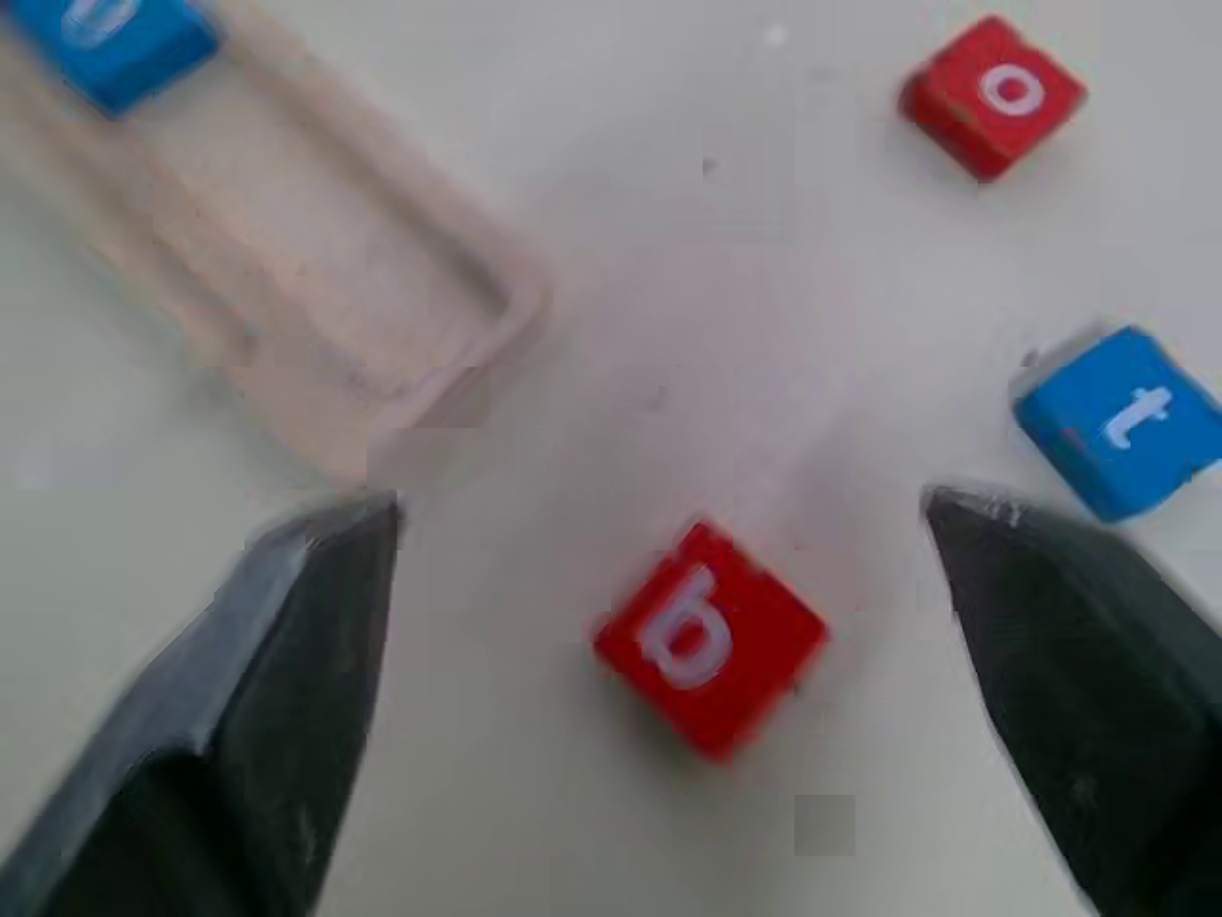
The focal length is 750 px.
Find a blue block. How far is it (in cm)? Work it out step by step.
Location: (1121, 421)
Edge pixels: (1076, 360), (1175, 489)
Size in pixels = sqrt((1175 - 1076)^2 + (489 - 360)^2) = 163 px
Physical size ≈ 2.8 cm
Distance from the camera = focal length * physical size / size in pixels = 750 * 2.8 / 163 = 12.9 cm
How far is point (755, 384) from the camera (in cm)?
14.6
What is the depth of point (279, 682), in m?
0.064
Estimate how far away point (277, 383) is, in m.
0.140
